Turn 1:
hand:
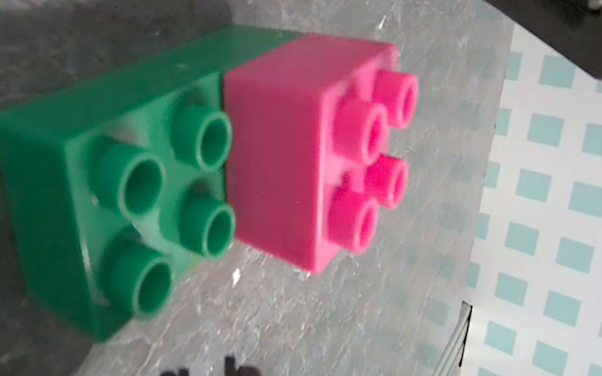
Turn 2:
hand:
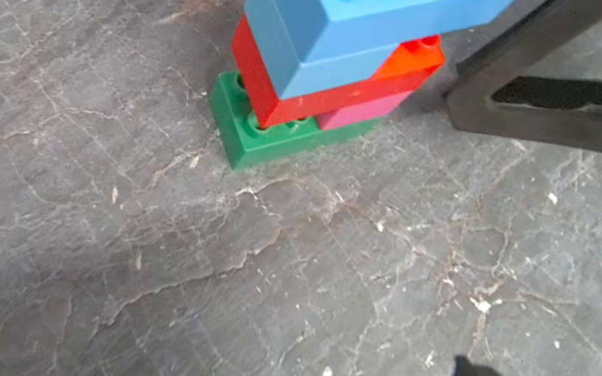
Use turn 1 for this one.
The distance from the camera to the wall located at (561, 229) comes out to 24 inches.
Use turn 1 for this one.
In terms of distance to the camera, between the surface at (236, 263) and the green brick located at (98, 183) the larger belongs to the surface at (236, 263).
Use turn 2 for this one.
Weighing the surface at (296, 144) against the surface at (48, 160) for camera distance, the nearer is the surface at (48, 160).
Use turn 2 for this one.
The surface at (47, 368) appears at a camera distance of 6 inches.
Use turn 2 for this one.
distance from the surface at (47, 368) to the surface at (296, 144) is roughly 4 inches
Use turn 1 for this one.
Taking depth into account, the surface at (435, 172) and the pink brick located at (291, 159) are 11 inches apart.
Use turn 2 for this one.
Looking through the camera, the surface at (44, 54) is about 7 inches away.
